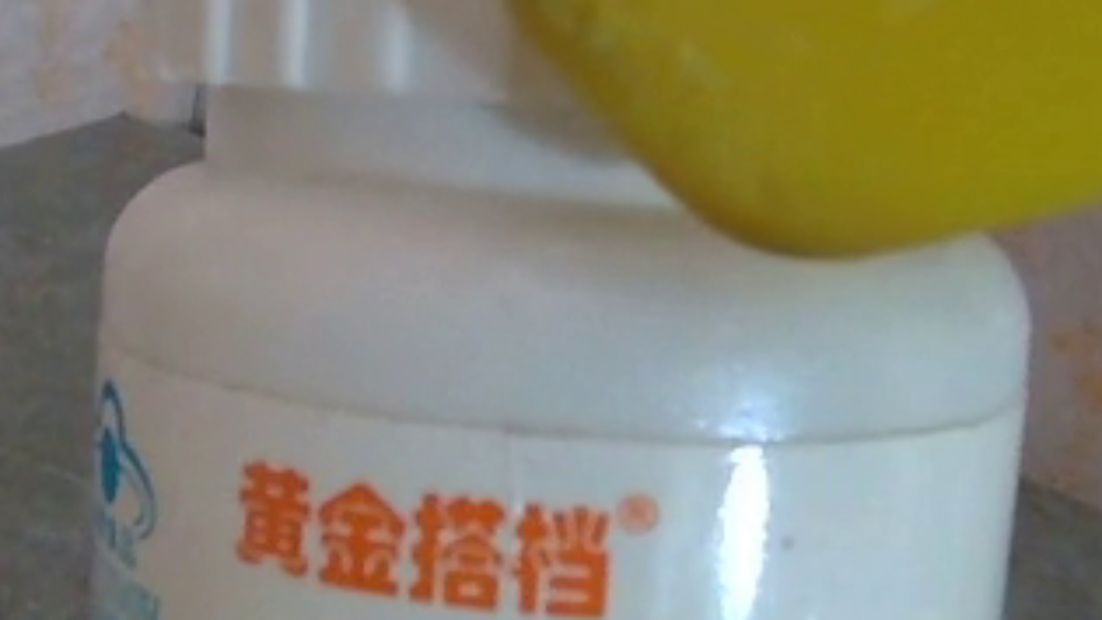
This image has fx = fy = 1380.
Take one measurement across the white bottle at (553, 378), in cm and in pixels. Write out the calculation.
Physical span ≈ 4.0 cm
Opposite edges: (101, 364), (1021, 394)
Span in pixels = √((1021 - 101)² + (394 - 364)²) = 920 px
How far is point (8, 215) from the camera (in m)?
0.59
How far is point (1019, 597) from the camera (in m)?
0.50
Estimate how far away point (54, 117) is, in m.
0.68
